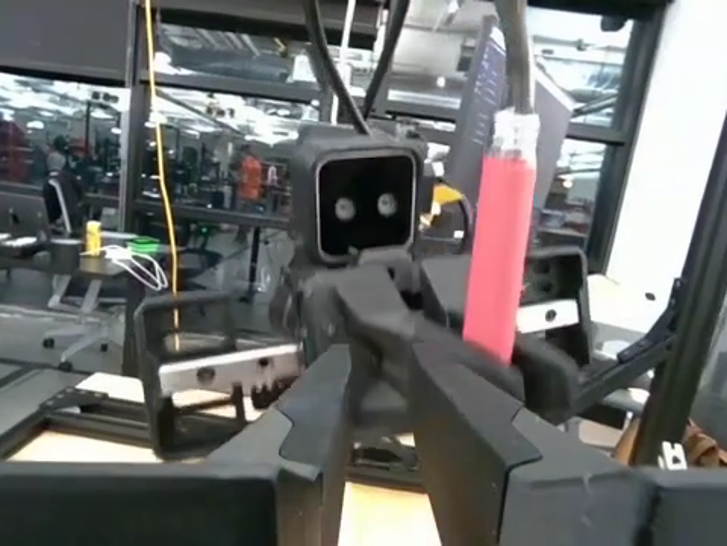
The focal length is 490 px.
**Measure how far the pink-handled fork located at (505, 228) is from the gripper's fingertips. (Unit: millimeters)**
Around 43 millimeters

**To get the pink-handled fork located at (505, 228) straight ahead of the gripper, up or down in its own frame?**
Up

